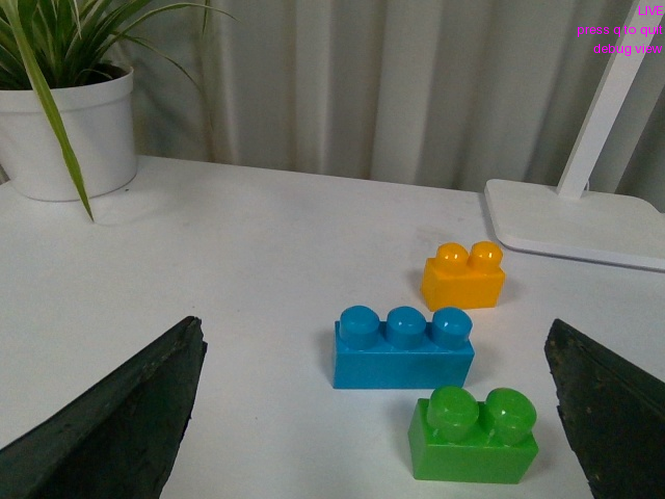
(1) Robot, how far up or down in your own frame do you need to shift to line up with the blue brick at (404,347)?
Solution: Down 12.7 cm
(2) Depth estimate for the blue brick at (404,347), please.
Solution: 28.0 cm
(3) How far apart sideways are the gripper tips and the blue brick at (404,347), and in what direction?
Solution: Right 3.9 cm
